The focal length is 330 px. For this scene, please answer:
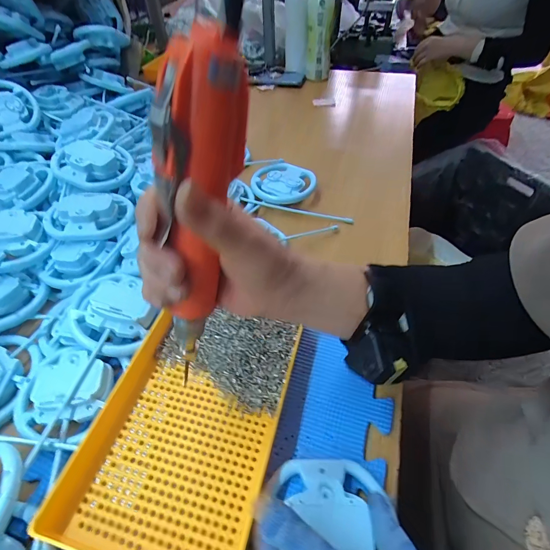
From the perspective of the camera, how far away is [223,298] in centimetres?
23.2

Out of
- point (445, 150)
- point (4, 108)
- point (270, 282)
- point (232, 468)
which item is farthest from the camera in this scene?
point (445, 150)

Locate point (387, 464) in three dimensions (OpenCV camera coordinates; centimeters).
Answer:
(9.8, 16.4, 28.6)

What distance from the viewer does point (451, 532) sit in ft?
1.18

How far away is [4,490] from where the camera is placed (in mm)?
244

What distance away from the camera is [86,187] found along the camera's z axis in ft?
1.49

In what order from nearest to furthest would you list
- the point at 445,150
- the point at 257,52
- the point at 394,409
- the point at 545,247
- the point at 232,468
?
the point at 545,247
the point at 232,468
the point at 394,409
the point at 257,52
the point at 445,150

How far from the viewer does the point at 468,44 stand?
156.0 centimetres

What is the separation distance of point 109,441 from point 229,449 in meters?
0.11

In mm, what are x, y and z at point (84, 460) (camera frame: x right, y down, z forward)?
(-159, 155, 275)

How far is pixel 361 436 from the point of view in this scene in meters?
0.30

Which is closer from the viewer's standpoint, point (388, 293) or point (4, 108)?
point (388, 293)

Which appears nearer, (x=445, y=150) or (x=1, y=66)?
(x=1, y=66)

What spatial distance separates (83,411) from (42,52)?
71.1 cm

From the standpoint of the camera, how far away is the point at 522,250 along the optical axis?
0.26 metres

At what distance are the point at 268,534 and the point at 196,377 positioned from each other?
0.16 meters

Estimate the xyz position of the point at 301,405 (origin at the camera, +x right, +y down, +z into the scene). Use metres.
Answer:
(0.025, 0.124, 0.314)

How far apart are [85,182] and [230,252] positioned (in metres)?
0.37

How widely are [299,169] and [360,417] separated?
1.338ft

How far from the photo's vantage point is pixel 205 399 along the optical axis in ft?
1.02

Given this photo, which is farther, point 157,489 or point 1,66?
point 1,66

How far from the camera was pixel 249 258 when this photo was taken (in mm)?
199

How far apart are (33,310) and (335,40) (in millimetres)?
1353
